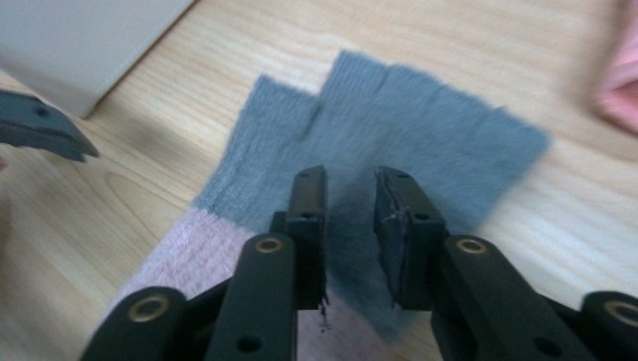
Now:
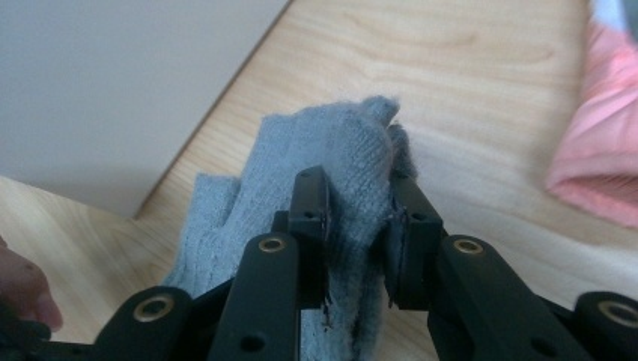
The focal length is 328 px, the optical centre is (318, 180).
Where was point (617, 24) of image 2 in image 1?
out of view
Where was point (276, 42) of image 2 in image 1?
out of view
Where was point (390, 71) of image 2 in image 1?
out of view
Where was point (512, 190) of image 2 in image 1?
[548, 108]
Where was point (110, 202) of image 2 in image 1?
[55, 87]
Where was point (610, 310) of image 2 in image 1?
on the gripper
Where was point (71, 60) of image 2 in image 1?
out of view
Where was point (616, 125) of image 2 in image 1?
out of view
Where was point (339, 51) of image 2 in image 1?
out of view
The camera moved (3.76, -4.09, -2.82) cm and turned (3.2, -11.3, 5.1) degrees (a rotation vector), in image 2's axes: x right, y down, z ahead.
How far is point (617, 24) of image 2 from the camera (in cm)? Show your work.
In image 1: out of view, so can't triangulate
Estimated depth: about 14.4 cm
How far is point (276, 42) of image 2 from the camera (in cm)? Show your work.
In image 1: out of view, so can't triangulate
Estimated depth: about 26.0 cm
